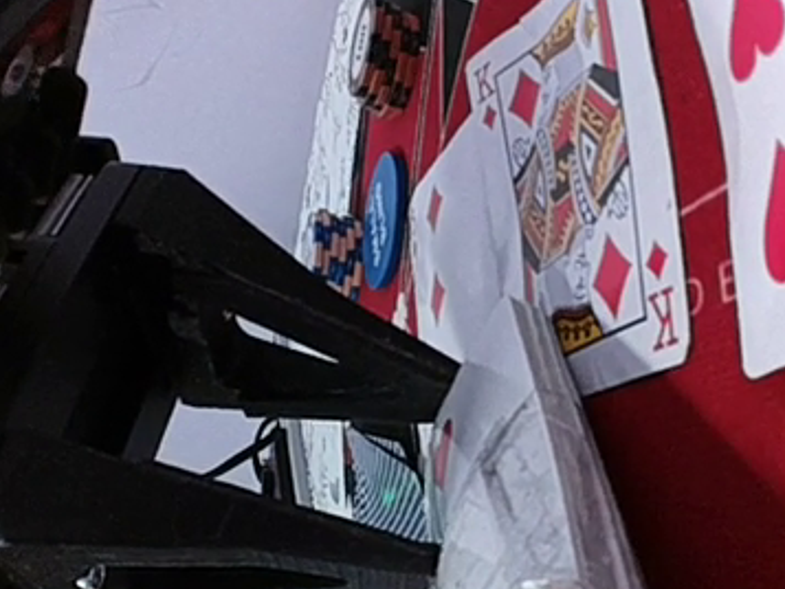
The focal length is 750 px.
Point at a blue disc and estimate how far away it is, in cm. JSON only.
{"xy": [388, 198], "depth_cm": 24.7}
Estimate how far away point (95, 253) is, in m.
0.13
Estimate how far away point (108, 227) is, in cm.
13.3
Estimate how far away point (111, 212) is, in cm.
13.4
